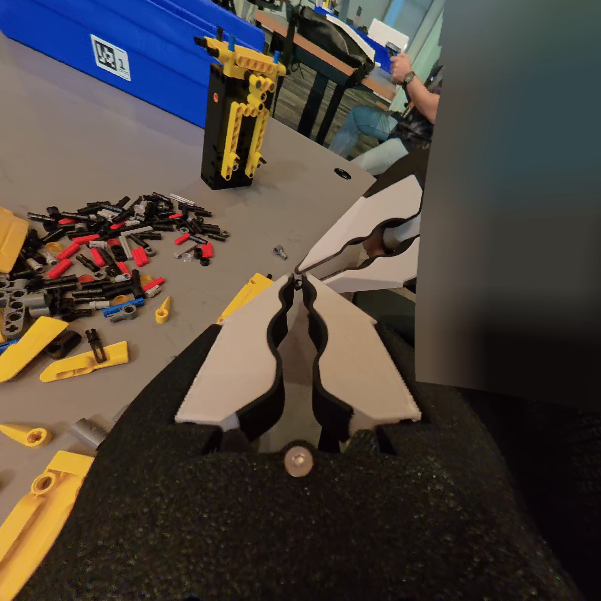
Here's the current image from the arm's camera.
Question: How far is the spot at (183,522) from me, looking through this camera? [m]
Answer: 0.044 meters

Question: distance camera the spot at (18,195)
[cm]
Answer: 19.1 centimeters

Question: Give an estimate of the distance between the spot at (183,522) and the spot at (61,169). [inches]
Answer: 11.9 inches

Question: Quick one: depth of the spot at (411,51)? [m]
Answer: 4.966 meters

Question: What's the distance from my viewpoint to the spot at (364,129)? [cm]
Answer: 176.5 centimeters

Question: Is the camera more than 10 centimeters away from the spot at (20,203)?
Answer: Yep

